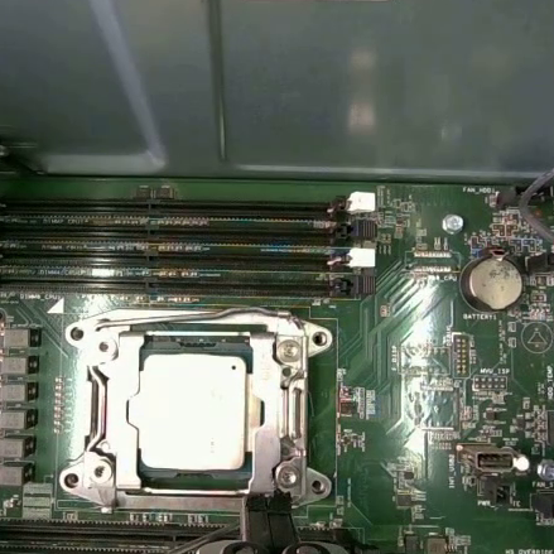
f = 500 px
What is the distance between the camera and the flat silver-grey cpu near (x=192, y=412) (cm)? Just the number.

18.5

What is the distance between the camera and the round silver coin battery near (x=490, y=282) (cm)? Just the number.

18.8

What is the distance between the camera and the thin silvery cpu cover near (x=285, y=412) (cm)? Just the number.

18.6

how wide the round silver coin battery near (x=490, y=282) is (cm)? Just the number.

2.3

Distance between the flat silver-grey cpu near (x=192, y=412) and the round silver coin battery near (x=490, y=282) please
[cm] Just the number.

12.2

